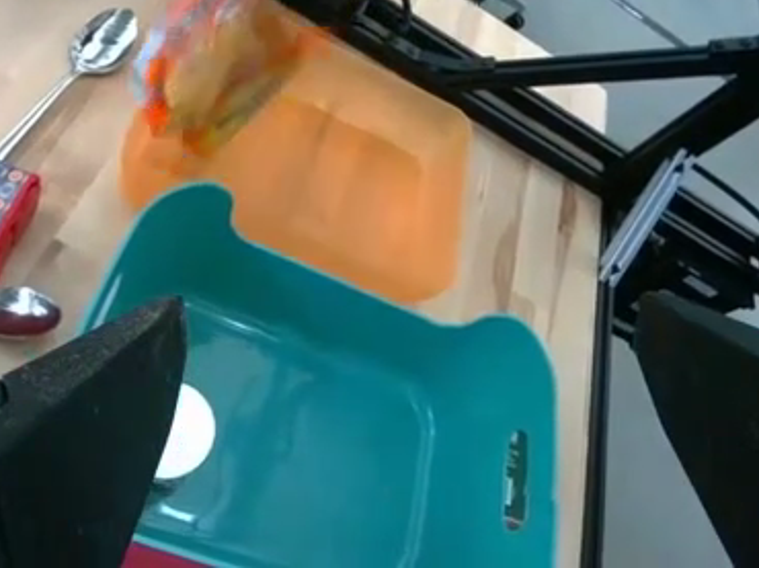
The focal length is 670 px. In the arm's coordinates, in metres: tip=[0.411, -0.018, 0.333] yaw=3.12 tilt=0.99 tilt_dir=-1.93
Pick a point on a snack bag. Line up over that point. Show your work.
Snack bag: pixel (230, 44)
Spot straight below the gripper: (100, 532)
Gap right in the picture ≈ 0.005 m
Gap up in the picture ≈ 0.239 m
Picture right, in the arm's axes = (cos(yaw), sin(yaw)) = (cos(3.12), sin(3.12)) = (-1.000, 0.022)
Picture up, in the arm's axes = (-sin(yaw), cos(yaw)) = (-0.022, -1.000)
Move = gap right × picture right + gap up × picture up = 0.005 × (-1.000, 0.022) + 0.239 × (-0.022, -1.000) = (-0.010, -0.239) m
Target = tip + move = (0.411, -0.018) + (-0.010, -0.239) = (0.401, -0.257) m
Distance to move = √((-0.010)² + (-0.239)²) = 0.239 m
Lined up before the move (within 0.02 m)? 0.239 ≥ 0.02, so no
